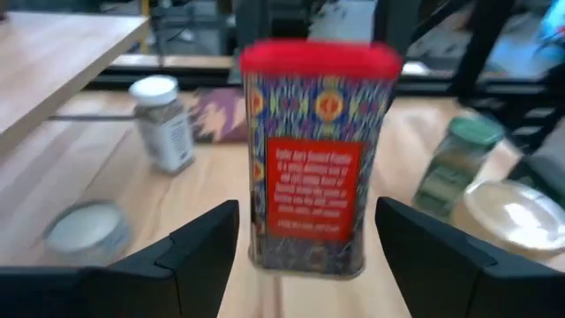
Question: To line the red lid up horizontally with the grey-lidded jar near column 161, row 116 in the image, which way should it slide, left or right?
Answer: left

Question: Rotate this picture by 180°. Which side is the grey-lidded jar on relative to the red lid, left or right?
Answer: right

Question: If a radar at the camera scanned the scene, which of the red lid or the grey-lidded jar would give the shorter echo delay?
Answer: the red lid

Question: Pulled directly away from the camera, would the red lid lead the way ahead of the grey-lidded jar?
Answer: no

